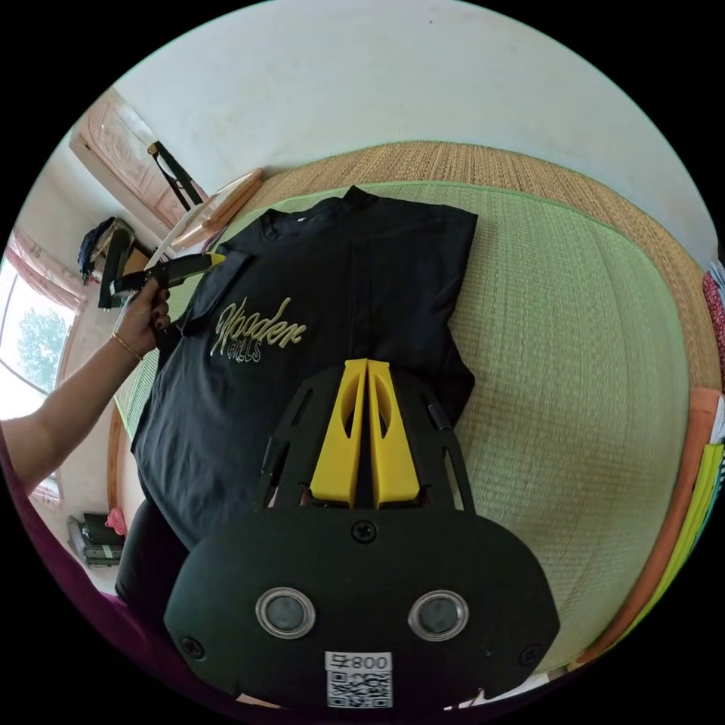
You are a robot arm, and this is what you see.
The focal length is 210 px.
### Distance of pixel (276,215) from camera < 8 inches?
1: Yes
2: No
2

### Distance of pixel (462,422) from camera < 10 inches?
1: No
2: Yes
2

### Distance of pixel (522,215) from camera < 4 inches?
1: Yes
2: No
2

